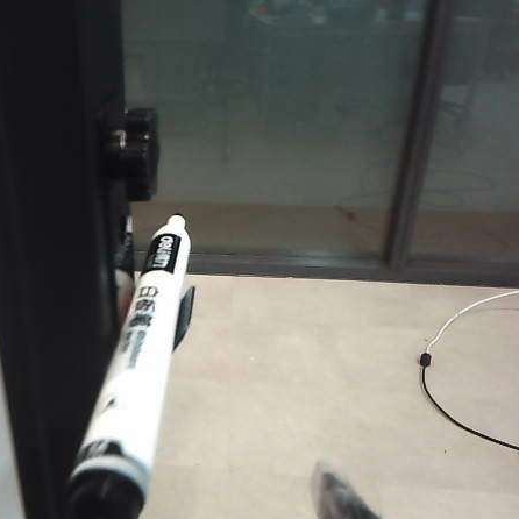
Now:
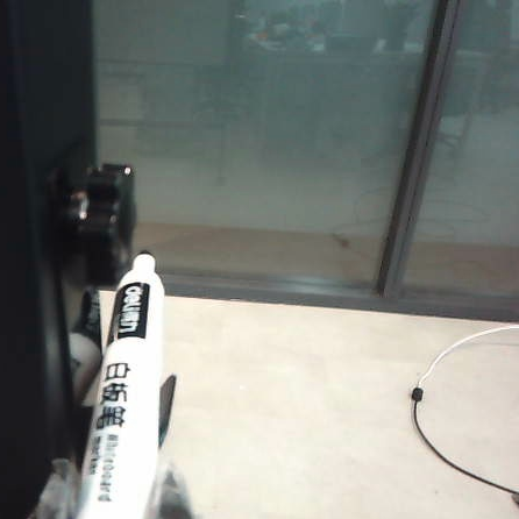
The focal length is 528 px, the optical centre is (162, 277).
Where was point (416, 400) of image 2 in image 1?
[424, 365]
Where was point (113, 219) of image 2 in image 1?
[145, 147]
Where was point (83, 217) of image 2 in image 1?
[123, 146]
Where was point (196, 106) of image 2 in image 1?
[198, 84]
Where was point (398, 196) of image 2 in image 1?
[403, 166]
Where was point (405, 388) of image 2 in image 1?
[413, 353]
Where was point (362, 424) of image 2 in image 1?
[371, 389]
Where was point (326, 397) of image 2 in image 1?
[335, 365]
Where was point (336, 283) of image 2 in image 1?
[344, 255]
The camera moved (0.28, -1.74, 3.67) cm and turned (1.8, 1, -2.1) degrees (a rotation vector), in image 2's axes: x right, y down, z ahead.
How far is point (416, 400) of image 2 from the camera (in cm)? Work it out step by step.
Same point in image 1: (424, 365)
Lens distortion: small
Without the rotation = (424, 365) rotated by (-1.8, -1, 2.1) degrees = (410, 391)
Parallax in y = 391 - 400 = -9 px, too small to triangulate
Depth: about 153.2 cm
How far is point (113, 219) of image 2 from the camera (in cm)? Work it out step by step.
Same point in image 1: (145, 147)
Lens distortion: small
Without the rotation = (145, 147) rotated by (-1.8, -1, 2.1) degrees = (140, 164)
Parallax in y = 164 - 219 = -55 px
Pixels from centre = 164 - 277 = -113 px
Depth = (focal length * move down - pixels from centre * move ahead) / parallax = (528 * (-1.74) - (-113) * 3.67) / (-55) = (-918.72 - (-414.71)) / (-55) = -504.01 / (-55) = 9.2 cm
